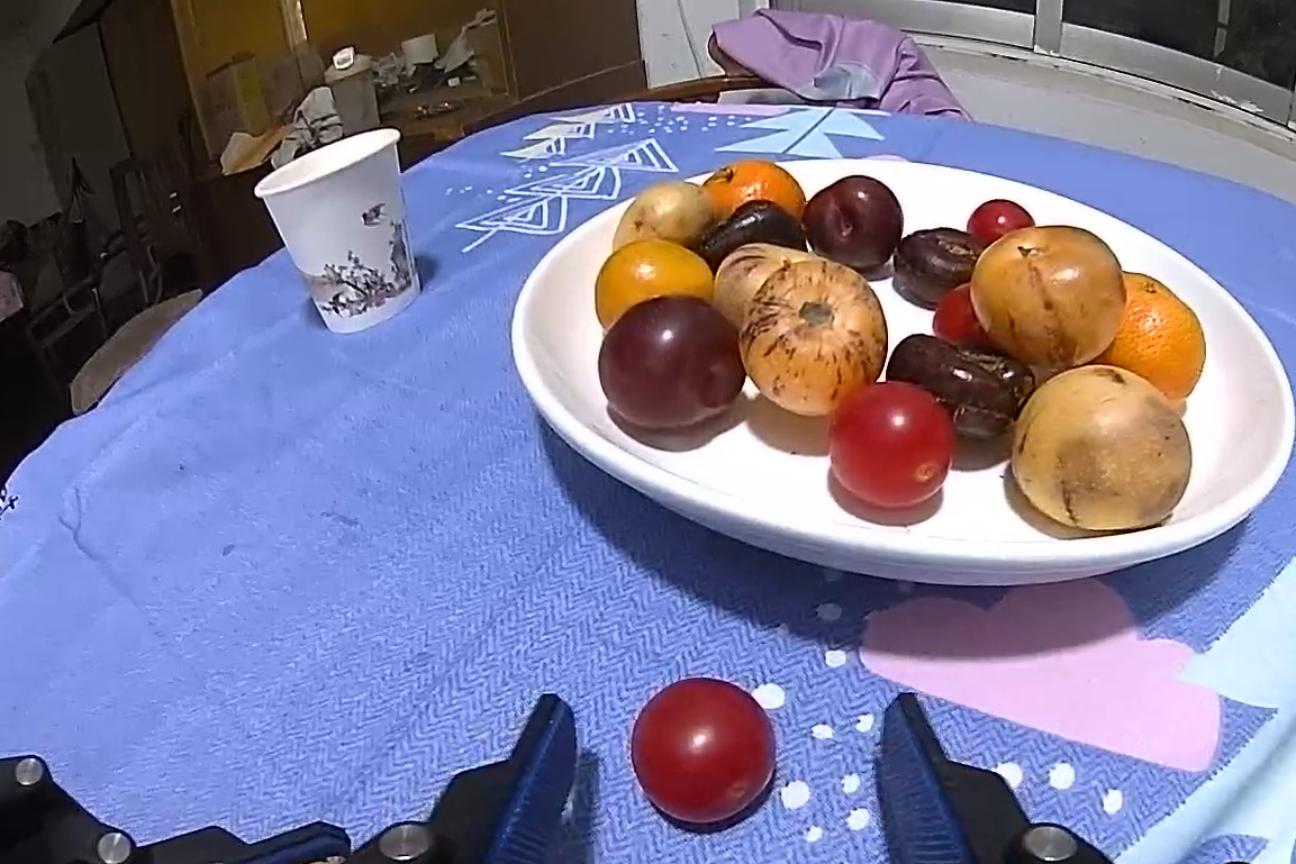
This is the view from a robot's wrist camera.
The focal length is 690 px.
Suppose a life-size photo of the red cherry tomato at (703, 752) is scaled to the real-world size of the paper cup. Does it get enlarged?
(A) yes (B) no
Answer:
(A) yes
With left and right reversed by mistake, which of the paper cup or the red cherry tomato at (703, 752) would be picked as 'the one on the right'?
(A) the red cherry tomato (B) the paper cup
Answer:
(B) the paper cup
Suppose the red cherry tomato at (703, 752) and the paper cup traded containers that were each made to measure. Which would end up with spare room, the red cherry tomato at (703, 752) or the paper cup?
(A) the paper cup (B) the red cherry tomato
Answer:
(B) the red cherry tomato
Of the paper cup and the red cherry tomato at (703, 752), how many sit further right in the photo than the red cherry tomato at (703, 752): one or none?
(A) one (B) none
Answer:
(B) none
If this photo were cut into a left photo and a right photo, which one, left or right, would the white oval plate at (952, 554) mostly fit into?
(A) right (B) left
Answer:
(A) right
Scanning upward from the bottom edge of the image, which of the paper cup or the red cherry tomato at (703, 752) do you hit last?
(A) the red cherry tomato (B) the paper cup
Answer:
(B) the paper cup
